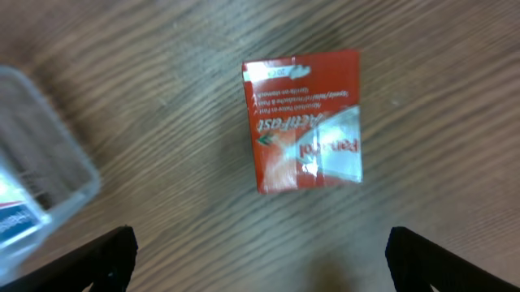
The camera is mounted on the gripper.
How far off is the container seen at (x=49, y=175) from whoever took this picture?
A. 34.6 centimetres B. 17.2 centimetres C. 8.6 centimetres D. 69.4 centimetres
B
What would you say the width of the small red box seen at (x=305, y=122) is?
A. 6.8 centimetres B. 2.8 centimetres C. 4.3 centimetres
A
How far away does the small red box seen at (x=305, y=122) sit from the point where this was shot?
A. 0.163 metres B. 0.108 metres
A
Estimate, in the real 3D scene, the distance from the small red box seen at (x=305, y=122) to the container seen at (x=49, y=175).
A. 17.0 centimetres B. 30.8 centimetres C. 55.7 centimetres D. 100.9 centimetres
A
